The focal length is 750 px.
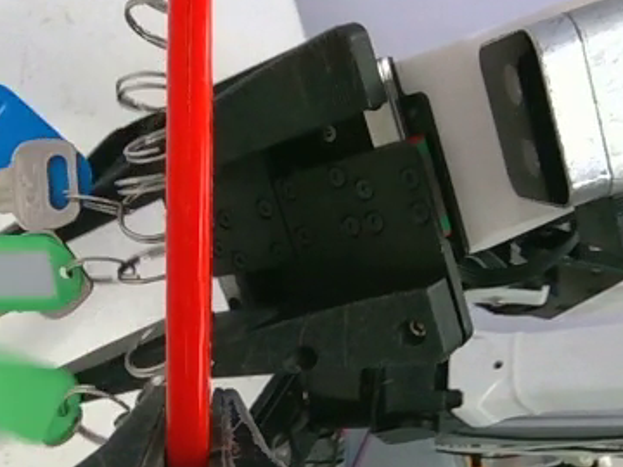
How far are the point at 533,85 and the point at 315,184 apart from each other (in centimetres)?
6.7

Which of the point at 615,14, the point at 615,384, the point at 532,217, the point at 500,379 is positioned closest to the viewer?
the point at 615,14

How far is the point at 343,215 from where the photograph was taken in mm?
222

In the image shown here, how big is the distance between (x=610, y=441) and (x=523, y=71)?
1.449 feet

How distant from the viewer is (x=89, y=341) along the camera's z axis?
0.436 m

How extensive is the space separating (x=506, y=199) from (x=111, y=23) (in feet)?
1.229

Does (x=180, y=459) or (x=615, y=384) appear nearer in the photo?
(x=180, y=459)

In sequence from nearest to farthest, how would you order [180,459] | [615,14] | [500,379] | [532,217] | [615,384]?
[180,459], [615,14], [532,217], [615,384], [500,379]

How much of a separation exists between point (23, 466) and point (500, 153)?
30.3 cm

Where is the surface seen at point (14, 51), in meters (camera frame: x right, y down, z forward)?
(-0.168, -0.103, 0.419)

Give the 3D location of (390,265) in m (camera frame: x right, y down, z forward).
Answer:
(0.022, 0.010, 0.220)

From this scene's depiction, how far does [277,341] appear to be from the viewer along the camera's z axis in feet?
0.703

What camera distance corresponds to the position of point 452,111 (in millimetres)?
208

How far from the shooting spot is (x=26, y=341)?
39.2 centimetres

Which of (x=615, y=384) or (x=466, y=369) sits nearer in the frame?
(x=615, y=384)

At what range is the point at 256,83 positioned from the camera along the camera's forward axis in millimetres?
204

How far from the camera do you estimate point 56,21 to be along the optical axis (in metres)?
0.455

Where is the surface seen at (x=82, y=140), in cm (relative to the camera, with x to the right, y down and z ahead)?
(-14.2, -5.7, 45.9)

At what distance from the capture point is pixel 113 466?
9.4 centimetres

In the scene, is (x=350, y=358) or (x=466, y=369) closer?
(x=350, y=358)

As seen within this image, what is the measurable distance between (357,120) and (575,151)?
2.39 inches

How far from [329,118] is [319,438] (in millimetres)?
503

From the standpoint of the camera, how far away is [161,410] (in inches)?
4.68
